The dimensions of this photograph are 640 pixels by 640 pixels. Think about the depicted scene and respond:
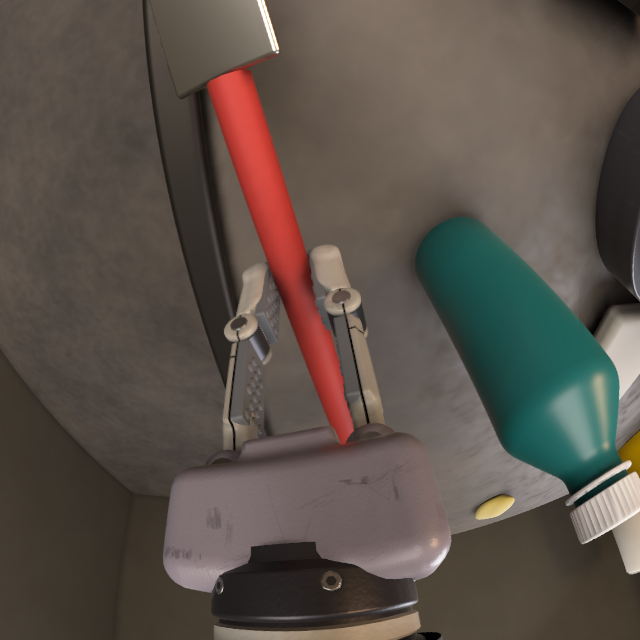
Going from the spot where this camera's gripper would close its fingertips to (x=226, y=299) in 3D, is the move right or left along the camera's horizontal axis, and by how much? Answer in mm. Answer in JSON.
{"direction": "left", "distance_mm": 49}

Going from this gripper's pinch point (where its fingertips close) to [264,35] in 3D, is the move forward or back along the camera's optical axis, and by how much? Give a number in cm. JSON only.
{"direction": "back", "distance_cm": 5.5}

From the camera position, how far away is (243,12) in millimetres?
69

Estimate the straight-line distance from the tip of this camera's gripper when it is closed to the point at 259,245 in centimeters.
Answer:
7.5

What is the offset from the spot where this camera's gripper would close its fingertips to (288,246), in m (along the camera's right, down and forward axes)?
(-0.002, -0.016, -0.009)

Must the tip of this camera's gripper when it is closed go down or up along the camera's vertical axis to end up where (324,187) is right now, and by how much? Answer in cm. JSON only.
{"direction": "up", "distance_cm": 6.1}

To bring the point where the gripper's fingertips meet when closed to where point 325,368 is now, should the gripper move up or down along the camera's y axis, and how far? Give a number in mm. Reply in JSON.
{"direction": "down", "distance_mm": 34}

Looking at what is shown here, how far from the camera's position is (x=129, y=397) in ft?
4.539

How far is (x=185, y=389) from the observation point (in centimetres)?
136.4

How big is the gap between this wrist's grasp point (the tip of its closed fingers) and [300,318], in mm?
14

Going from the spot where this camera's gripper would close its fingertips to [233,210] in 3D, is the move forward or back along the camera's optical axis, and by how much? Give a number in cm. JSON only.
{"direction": "forward", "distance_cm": 4.6}

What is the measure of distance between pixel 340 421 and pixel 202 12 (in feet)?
0.650

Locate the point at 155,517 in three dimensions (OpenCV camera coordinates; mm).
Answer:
(-1317, 1582, 2087)

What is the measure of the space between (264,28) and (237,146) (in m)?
0.042

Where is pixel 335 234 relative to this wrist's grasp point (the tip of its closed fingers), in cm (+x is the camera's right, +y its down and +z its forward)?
(1.9, -3.9, 6.2)

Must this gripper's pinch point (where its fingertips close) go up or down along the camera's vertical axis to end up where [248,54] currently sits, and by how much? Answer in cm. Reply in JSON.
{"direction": "up", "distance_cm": 7.3}

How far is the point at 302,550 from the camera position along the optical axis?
4.3 cm

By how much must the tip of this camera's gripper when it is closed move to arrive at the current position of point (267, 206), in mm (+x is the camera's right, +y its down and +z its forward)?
(-9, -28, -19)

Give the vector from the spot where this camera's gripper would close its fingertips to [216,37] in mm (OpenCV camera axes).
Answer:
(-24, -82, -52)
